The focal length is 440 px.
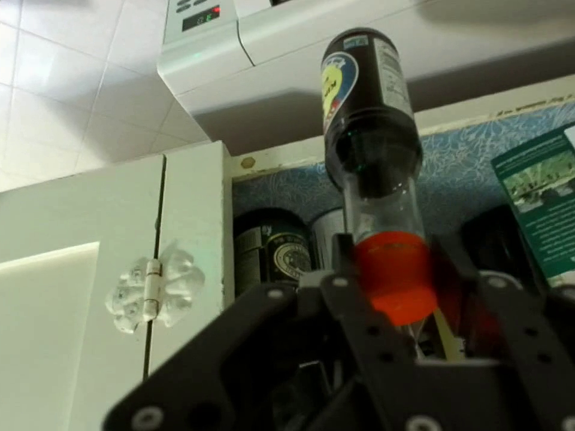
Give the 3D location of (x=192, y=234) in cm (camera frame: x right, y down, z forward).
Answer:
(-6.3, 1.3, 29.8)

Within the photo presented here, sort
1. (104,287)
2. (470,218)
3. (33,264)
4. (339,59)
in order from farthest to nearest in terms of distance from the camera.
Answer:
(470,218)
(33,264)
(104,287)
(339,59)

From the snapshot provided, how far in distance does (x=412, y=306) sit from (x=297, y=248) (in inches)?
8.30

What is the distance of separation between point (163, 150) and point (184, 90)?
18.33 inches

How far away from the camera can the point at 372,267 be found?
156mm

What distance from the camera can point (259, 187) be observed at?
361 millimetres

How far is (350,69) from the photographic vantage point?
0.746 feet

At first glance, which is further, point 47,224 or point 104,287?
point 47,224

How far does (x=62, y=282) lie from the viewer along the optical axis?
1.012ft

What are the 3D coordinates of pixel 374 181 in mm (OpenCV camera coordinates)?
(37, -15, 186)

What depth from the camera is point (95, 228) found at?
1.057ft

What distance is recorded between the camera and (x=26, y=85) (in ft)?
2.30

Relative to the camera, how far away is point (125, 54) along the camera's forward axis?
2.193 ft

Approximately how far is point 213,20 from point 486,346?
37.4 cm

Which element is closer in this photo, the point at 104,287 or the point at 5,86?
the point at 104,287

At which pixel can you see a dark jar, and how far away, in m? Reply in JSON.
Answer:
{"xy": [274, 248], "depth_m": 0.354}

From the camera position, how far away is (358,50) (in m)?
0.24
